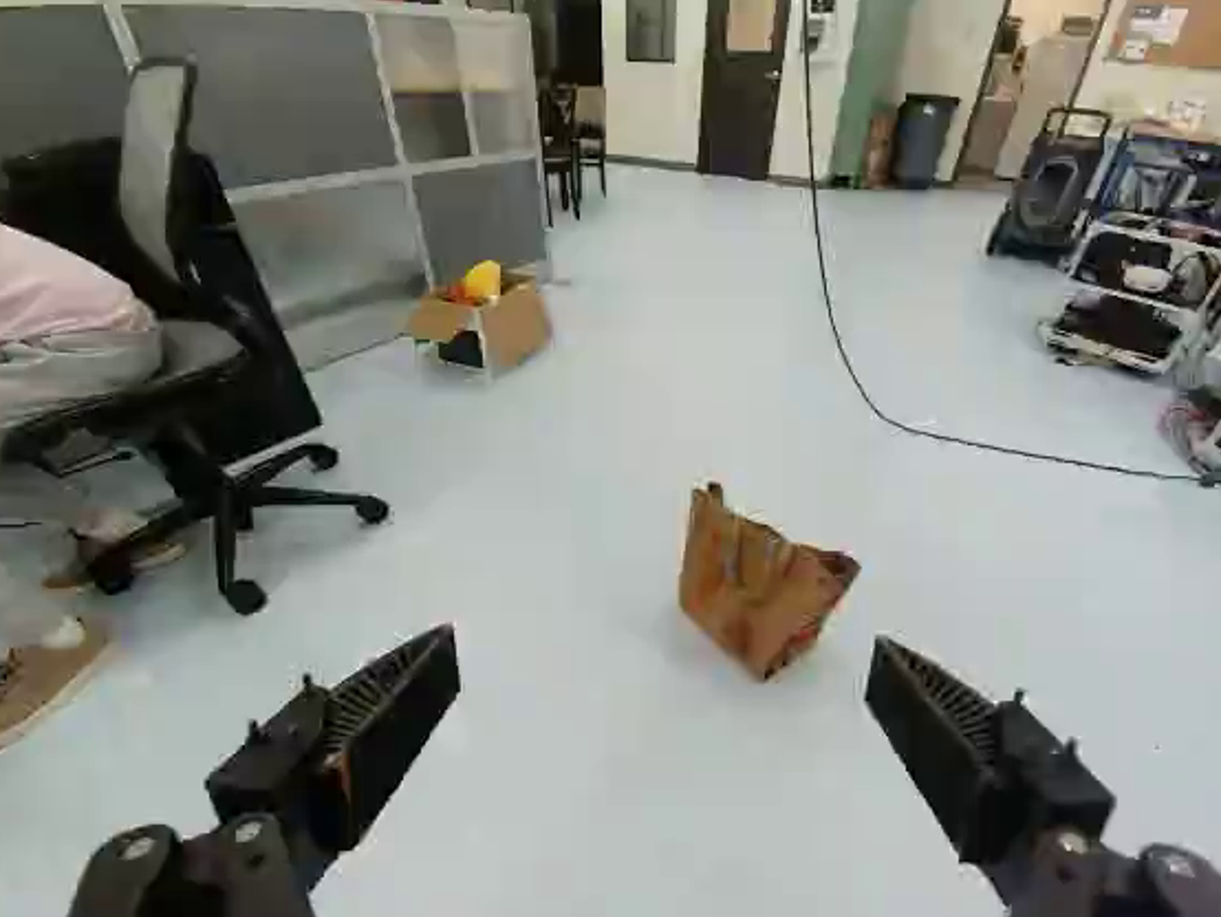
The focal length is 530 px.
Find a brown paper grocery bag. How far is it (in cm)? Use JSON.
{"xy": [761, 587], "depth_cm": 105.3}
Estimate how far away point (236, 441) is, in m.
1.67
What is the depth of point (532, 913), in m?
0.80
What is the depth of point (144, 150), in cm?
92.3
